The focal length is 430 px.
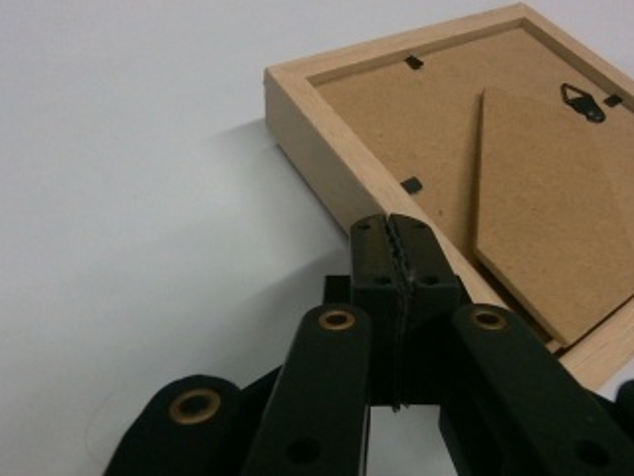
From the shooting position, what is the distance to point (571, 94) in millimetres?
154

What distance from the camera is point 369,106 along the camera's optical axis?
0.134m

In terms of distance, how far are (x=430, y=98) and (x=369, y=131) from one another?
0.032 meters

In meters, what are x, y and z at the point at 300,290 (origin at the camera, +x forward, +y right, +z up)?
(0.125, -0.005, -0.015)

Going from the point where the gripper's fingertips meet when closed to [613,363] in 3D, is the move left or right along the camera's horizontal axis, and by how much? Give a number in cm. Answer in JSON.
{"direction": "right", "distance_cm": 4.5}

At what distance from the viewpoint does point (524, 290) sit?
9.2cm

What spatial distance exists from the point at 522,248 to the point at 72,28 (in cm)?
19.4

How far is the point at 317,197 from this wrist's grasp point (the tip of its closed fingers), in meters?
0.042

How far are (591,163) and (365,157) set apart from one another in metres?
0.073

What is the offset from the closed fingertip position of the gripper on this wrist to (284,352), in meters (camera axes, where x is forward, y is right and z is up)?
(0.002, -0.026, -0.023)

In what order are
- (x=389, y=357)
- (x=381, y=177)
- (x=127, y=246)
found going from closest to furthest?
(x=389, y=357), (x=381, y=177), (x=127, y=246)

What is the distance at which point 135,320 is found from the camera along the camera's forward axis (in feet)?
0.383

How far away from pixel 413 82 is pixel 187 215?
3.44 inches

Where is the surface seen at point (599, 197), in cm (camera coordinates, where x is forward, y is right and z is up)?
(11.4, 7.9, 1.1)

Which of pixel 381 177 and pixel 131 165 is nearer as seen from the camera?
pixel 381 177

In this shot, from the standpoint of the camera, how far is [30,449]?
99 millimetres

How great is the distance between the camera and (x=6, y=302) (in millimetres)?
117

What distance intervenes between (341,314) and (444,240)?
1.57 inches

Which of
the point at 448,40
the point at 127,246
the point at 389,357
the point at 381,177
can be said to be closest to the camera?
the point at 389,357

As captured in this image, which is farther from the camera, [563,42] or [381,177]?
[563,42]

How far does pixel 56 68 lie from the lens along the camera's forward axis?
170mm

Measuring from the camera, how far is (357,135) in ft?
0.408

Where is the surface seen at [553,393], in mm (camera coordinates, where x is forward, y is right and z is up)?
(53, 30, -20)

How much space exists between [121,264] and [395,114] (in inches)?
3.64

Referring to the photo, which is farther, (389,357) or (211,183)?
(211,183)

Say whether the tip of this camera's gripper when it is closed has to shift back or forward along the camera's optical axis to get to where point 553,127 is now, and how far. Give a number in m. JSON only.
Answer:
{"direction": "forward", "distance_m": 0.022}

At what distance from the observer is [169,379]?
0.356 feet
